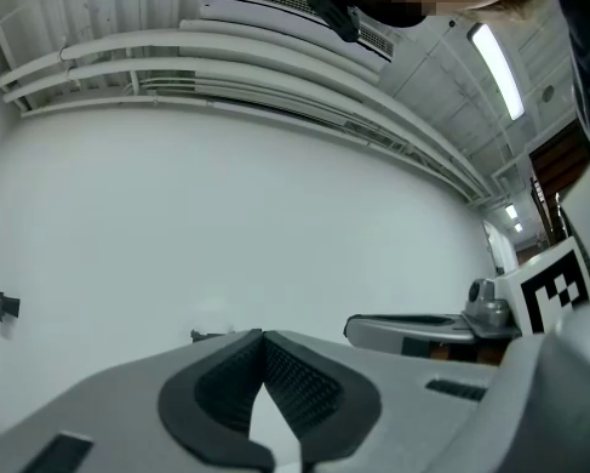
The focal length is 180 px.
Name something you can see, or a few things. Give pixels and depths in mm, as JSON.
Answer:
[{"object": "holder", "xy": [201, 334], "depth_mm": 620}]

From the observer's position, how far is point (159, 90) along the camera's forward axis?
0.894 m

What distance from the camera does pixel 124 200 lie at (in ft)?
2.182

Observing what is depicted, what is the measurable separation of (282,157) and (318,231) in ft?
1.804

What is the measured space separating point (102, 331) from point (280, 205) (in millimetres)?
1064

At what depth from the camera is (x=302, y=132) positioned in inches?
53.45

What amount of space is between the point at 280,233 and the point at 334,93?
1051 mm

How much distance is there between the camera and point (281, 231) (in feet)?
3.130

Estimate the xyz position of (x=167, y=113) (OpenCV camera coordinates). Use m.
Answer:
(-0.847, -0.887, 0.953)

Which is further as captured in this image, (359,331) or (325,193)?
(325,193)

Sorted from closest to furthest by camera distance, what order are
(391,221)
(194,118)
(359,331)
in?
(359,331), (194,118), (391,221)

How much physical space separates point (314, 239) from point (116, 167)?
119.7cm

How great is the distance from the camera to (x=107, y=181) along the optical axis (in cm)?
65.1

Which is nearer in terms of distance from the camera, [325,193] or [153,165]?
[153,165]

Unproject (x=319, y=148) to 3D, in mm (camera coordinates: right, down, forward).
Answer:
(199, -674, 1354)

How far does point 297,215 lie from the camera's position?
3.390ft

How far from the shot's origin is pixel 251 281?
791 millimetres

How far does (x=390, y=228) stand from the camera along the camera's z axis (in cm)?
134.1
